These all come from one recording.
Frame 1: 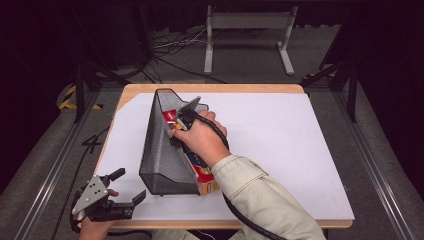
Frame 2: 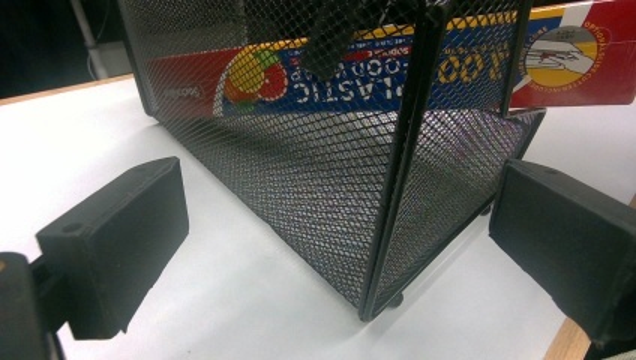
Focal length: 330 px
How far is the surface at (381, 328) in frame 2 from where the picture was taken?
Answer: 6.8 inches
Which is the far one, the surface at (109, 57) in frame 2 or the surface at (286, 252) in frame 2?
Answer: the surface at (109, 57) in frame 2
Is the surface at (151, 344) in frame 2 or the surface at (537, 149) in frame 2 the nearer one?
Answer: the surface at (151, 344) in frame 2
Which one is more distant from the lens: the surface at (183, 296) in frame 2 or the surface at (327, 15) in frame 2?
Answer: the surface at (183, 296) in frame 2
